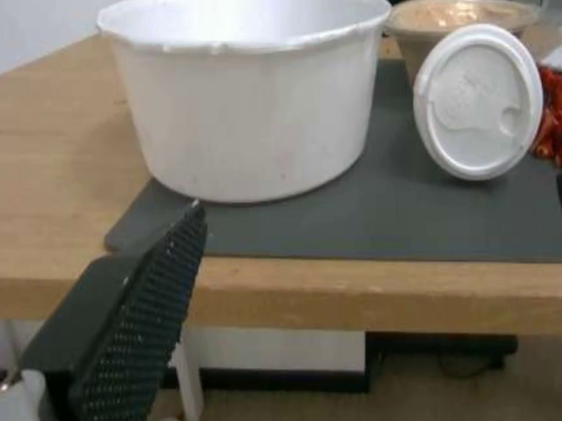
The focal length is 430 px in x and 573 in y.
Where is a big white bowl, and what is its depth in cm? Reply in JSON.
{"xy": [247, 91], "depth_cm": 27.2}
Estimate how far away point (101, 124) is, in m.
0.444
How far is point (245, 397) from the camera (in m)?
1.134
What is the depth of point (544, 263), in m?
0.261
